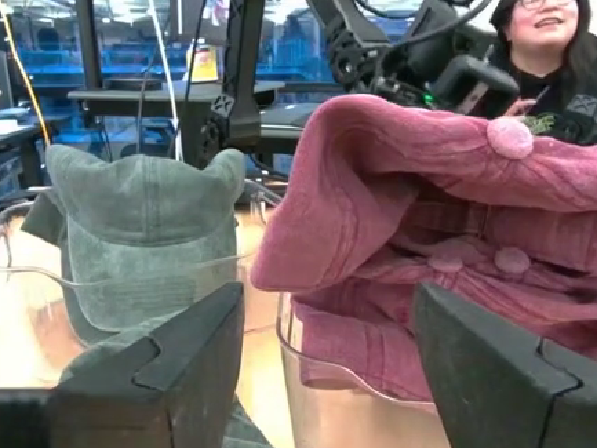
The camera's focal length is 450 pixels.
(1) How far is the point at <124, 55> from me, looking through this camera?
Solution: About 272 cm
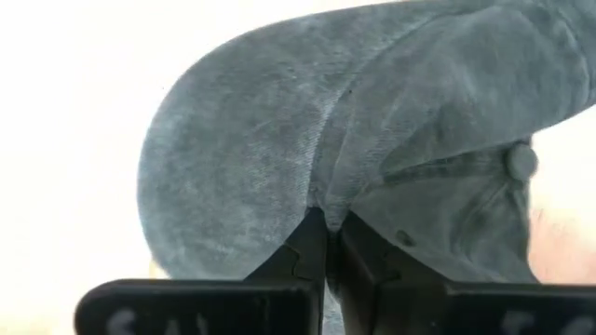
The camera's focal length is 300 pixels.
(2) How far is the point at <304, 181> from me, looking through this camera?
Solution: About 12 cm
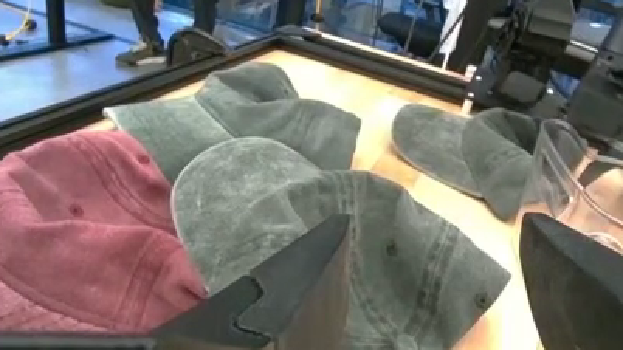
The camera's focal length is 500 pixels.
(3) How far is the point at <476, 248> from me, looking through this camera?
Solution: About 31 cm
